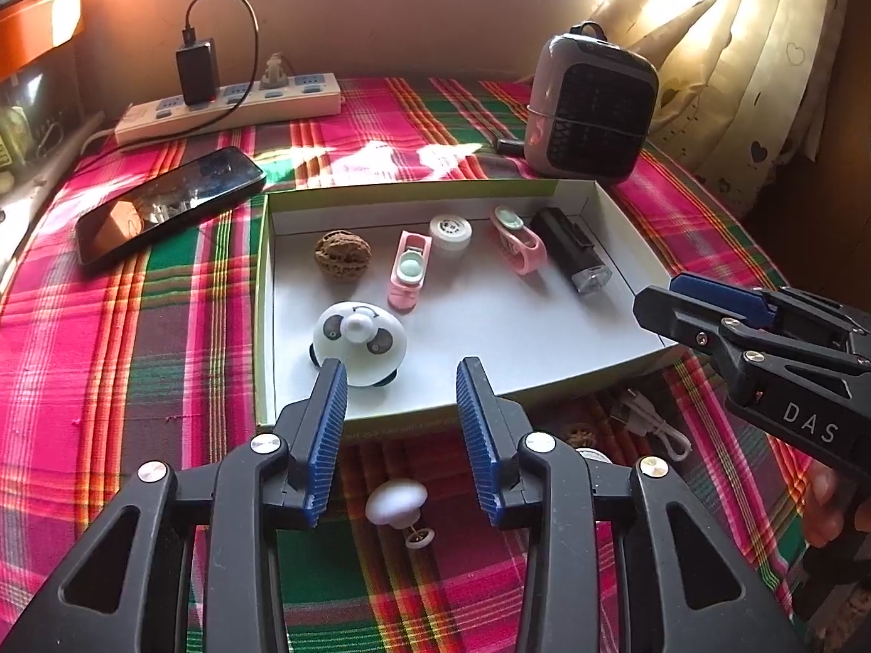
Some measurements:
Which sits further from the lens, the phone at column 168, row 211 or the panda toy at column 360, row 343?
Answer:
phone
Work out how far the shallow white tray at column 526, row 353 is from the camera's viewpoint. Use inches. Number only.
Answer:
7.9
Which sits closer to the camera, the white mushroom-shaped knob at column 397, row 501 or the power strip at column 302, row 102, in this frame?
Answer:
white mushroom-shaped knob
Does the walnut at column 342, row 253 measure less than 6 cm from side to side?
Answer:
Yes
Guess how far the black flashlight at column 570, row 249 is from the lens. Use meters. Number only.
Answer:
0.235
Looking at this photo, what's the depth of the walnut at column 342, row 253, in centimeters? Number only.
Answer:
20.8
